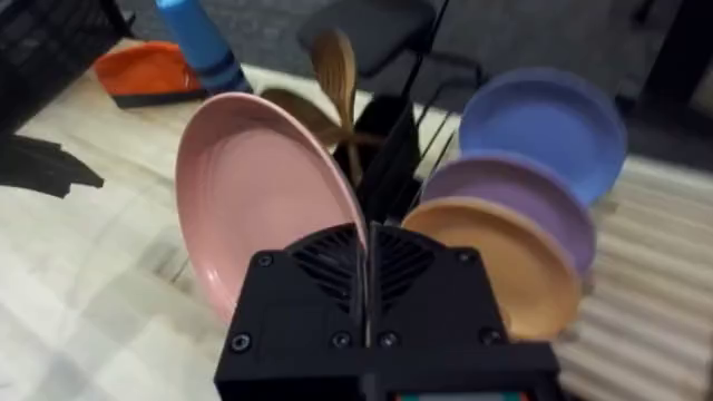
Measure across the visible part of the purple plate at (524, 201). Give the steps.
Real size ~ 15.0 cm
Edge pixels: (444, 166), (595, 237)
Size in the image = sqrt((595 - 444)**2 + (237 - 166)**2) = 167 px
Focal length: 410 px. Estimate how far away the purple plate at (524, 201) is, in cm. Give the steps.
Distance = focal length * real size / size in the image = 410 * 15.0 / 167 = 36.8 cm
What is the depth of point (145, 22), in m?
2.730
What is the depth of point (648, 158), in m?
1.479
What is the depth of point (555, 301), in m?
0.374
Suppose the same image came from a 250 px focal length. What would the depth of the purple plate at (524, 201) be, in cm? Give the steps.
Distance = focal length * real size / size in the image = 250 * 15.0 / 167 = 22.5 cm
